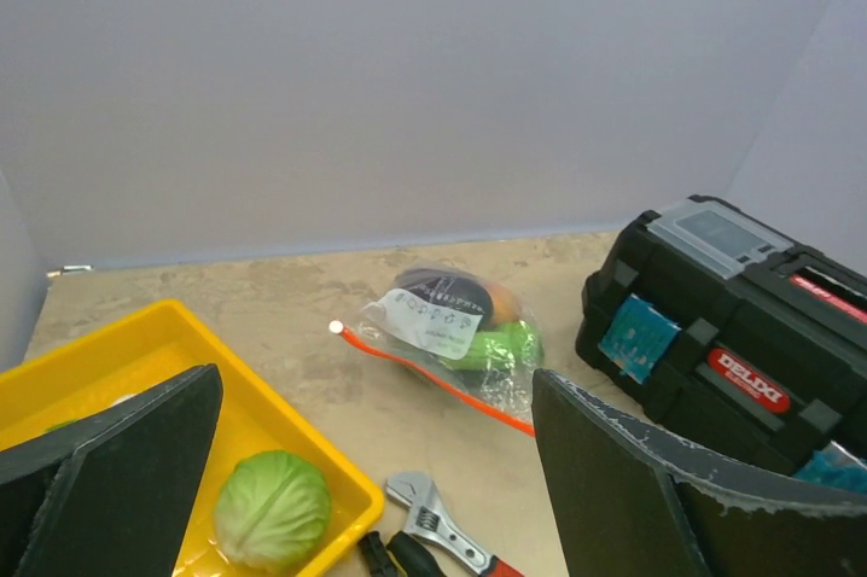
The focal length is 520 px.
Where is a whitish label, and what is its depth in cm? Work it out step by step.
Position in the image: (430, 326)
Edge pixels: (369, 305), (471, 339)
Span in pixels = sqrt((471 - 369)^2 + (339 - 305)^2) = 108 px
Real span: about 11.6 cm
Depth = focal length * real span / span in pixels = 520 * 11.6 / 108 = 55.9 cm
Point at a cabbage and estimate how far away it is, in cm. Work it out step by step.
Position in the image: (271, 516)
Edge pixels: (220, 492), (324, 530)
Span in pixels = sqrt((324 - 220)^2 + (530 - 492)^2) = 111 px
Real span: about 9.3 cm
Depth = focal length * real span / span in pixels = 520 * 9.3 / 111 = 43.6 cm
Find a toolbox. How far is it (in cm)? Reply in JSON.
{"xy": [740, 332], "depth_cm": 50.3}
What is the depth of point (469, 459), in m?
0.568
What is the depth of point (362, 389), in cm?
62.9
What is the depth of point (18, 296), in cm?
66.9
